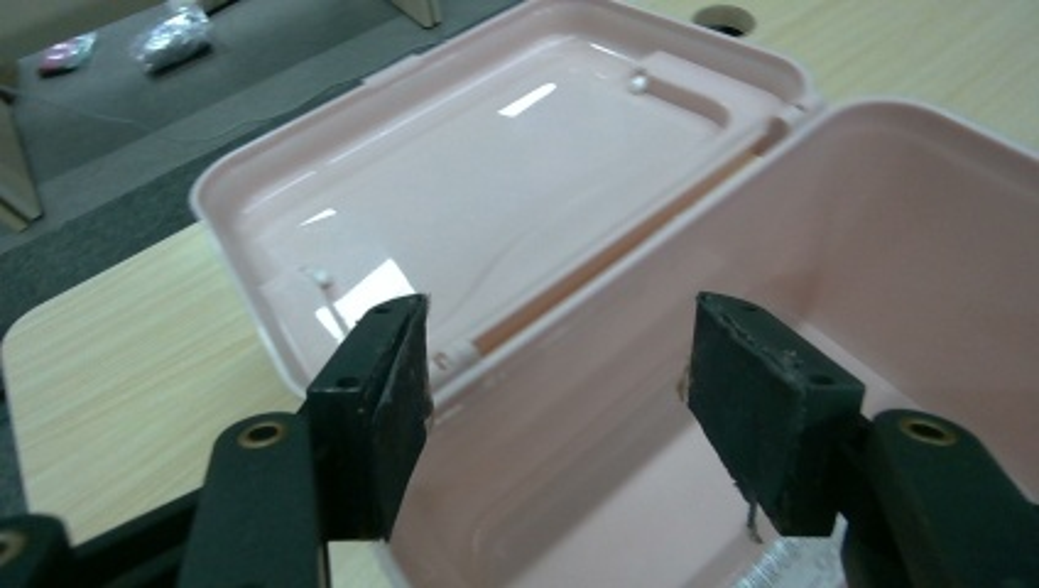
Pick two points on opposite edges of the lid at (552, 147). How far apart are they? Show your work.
Real size ≈ 21.5 cm
Endpoints: (252, 313), (741, 43)
Size in pixels = √((741 - 252)² + (313 - 43)²) = 559 px
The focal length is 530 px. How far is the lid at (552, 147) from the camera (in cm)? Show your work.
Distance = focal length · real size / size in pixels = 530 · 21.5 / 559 = 20.4 cm
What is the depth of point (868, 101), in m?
0.179
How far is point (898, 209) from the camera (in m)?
0.201
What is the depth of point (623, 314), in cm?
17.4
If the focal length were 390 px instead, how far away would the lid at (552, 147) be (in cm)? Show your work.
Distance = focal length · real size / size in pixels = 390 · 21.5 / 559 = 15.0 cm
